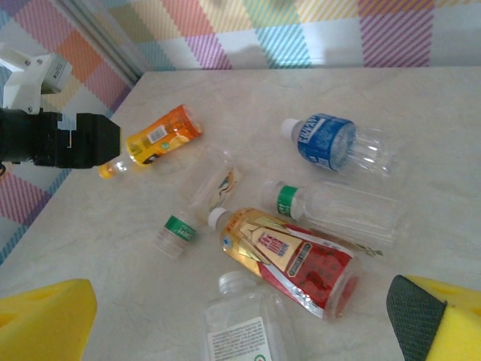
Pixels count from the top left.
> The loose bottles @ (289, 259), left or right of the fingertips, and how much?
It's 4.8 centimeters to the right.
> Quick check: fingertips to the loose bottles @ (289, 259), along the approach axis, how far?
Around 15.0 centimeters forward.
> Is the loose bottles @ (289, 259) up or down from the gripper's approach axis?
Move down.
